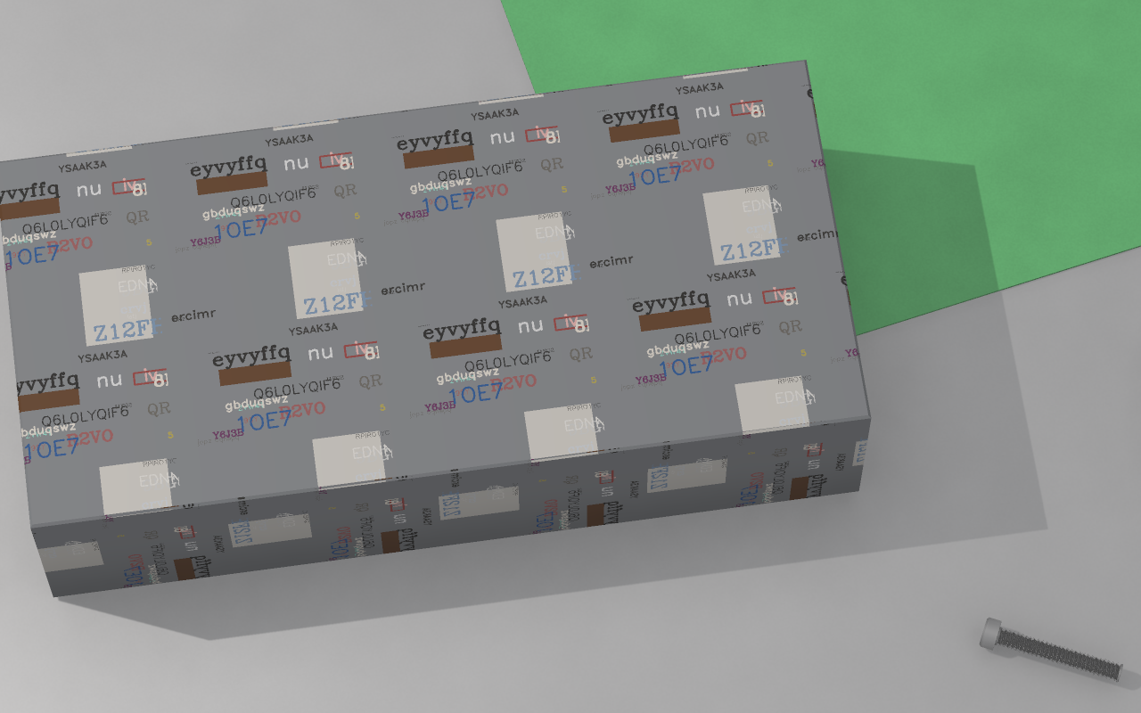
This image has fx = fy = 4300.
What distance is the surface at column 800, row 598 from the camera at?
roughly 1.3 metres
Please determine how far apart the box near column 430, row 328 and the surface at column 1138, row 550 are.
roughly 0.2 metres
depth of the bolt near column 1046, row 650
roughly 1.3 metres
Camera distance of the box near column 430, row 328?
roughly 1.3 metres
